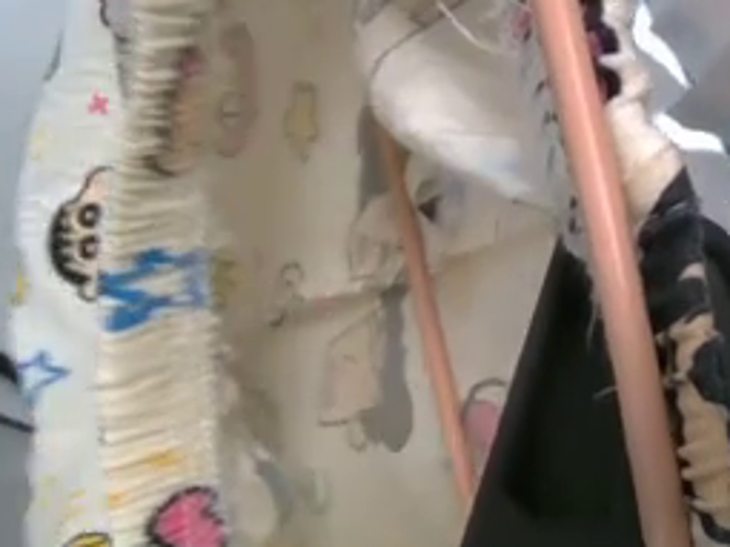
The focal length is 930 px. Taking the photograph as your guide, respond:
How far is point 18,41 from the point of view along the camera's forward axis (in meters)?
1.275

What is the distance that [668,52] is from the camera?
1.643 m

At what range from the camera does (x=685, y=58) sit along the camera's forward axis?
1626mm

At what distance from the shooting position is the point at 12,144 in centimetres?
119.1

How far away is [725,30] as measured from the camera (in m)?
1.517

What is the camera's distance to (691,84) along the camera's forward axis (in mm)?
1620
